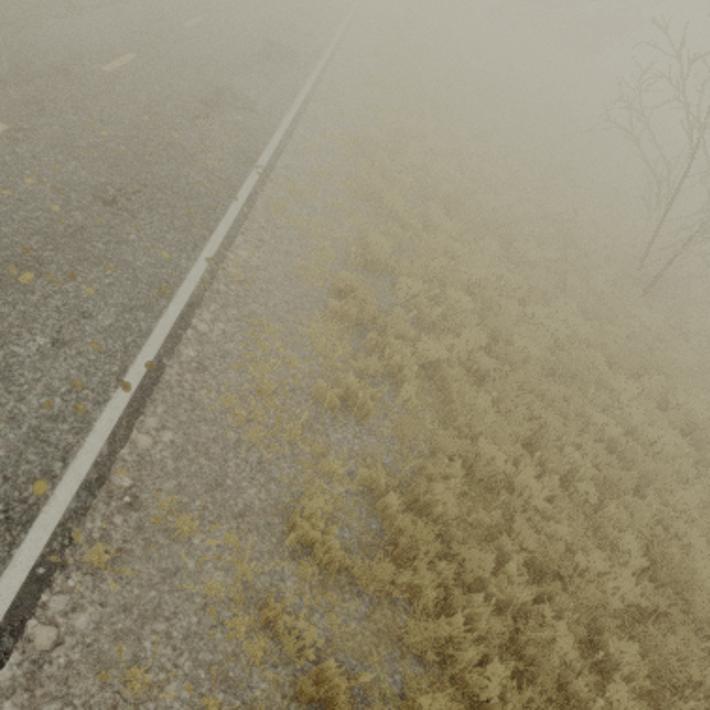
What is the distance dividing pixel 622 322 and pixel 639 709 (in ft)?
29.1

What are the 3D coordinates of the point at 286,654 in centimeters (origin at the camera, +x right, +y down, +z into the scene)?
(-61, 261, 557)

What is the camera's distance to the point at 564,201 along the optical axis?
1817 cm

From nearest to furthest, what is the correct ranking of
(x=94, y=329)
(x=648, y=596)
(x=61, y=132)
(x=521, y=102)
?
1. (x=94, y=329)
2. (x=648, y=596)
3. (x=61, y=132)
4. (x=521, y=102)

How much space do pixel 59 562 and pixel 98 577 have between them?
0.35m

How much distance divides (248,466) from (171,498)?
100 centimetres

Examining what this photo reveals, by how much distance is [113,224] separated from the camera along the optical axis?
8375mm

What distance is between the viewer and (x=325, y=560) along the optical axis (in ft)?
20.4

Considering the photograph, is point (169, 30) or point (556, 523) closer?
point (556, 523)

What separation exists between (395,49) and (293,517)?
23006 mm

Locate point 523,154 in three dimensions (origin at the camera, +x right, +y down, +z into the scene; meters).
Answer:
(5.76, -6.93, 20.17)

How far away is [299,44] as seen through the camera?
19.2 meters

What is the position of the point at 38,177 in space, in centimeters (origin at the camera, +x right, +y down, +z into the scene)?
(-454, -257, 833)

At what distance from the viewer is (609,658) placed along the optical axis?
707 centimetres

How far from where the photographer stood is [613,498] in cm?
931

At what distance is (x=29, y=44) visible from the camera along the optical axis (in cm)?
1112

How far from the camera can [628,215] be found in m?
20.4

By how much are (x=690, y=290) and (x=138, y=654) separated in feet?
57.7

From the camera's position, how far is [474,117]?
21570 mm

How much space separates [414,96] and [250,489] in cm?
1862

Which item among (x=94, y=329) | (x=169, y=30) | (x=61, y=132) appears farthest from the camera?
(x=169, y=30)

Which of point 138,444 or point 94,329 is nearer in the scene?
point 138,444

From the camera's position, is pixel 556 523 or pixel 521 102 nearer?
pixel 556 523
